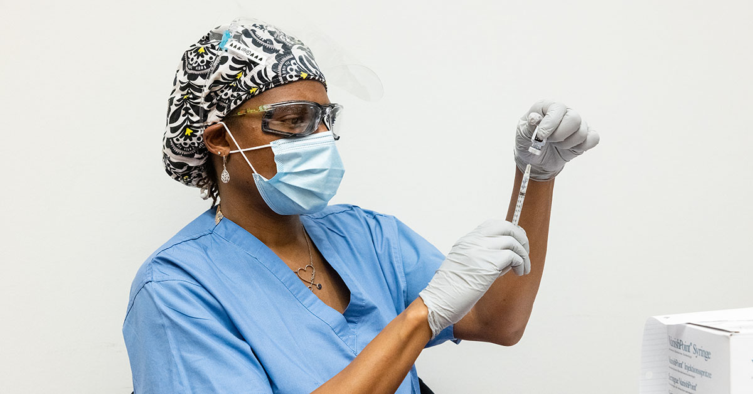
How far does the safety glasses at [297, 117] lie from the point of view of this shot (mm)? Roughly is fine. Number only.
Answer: 1079
